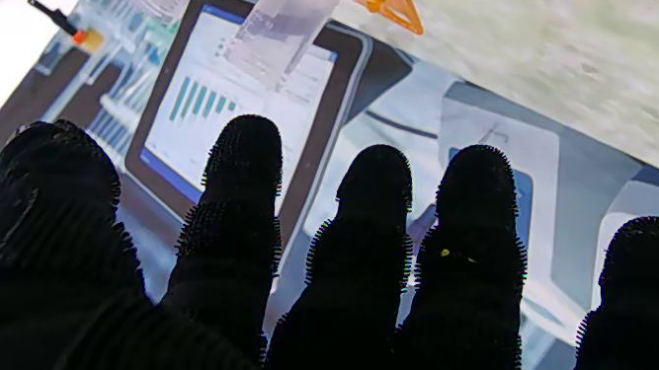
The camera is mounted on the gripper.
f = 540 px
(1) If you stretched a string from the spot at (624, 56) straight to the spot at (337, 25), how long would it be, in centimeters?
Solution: 58.2 centimeters
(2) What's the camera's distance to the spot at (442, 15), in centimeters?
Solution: 40.3 centimeters
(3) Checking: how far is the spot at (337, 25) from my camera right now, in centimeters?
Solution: 82.5 centimeters
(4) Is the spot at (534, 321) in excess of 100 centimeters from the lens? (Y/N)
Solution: N
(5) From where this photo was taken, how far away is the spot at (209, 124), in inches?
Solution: 34.0 inches
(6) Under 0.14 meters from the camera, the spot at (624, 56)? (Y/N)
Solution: N
